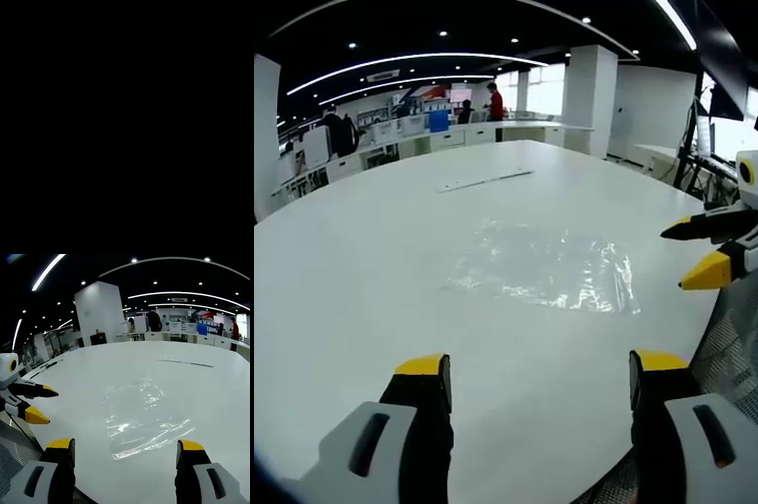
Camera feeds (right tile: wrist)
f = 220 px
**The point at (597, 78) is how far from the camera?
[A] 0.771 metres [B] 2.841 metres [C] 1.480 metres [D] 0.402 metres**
B

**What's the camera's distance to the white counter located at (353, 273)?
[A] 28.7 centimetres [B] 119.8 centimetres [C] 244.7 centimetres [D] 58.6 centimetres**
A

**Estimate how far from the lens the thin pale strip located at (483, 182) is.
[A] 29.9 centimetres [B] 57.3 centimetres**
B

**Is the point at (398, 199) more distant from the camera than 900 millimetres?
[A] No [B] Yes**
A

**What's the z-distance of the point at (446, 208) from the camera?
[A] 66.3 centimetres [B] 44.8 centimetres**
B

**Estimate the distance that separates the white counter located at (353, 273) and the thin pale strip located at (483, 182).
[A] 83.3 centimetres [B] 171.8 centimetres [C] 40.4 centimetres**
C

